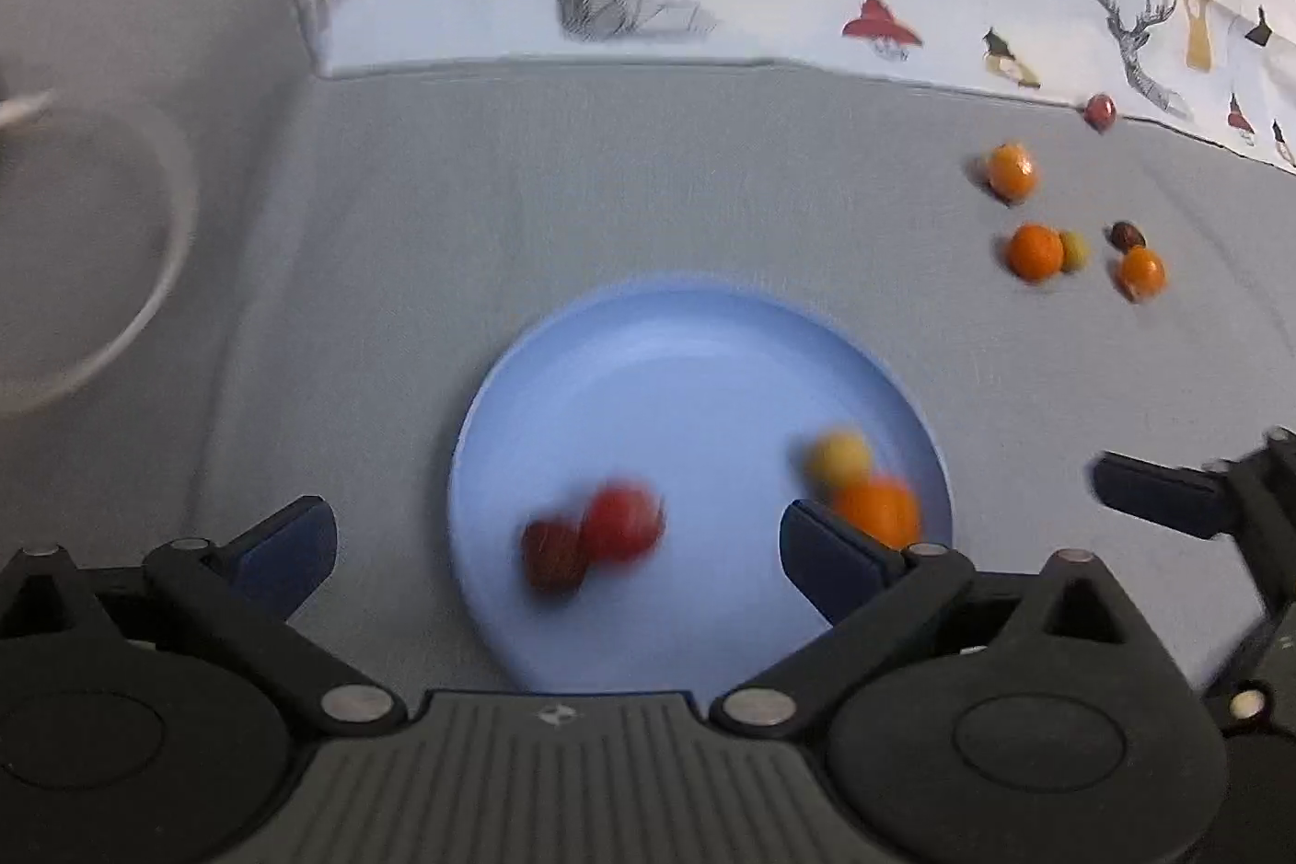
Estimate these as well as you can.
<question>If the small red fruit at pixel (620,520) tows the small yellow fruit at pixel (840,457) behind it, which way is the pair heading in the image, left or right?</question>
<answer>Left</answer>
<question>If I want to set a napkin beside the small yellow fruit at pixel (840,457) on the side facing the small red fruit at pixel (620,520), which side of the small yellow fruit at pixel (840,457) is that in the image, right or left?</question>
<answer>Left</answer>
